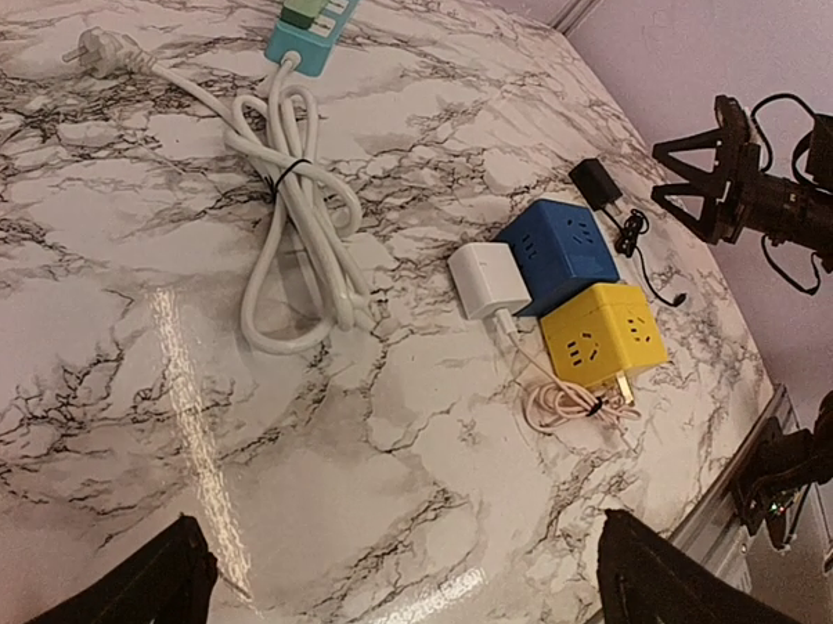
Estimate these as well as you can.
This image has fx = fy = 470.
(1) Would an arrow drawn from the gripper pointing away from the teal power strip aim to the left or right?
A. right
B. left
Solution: A.
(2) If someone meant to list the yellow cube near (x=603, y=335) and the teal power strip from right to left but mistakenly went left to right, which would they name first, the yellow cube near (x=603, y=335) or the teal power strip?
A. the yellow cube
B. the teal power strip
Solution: B.
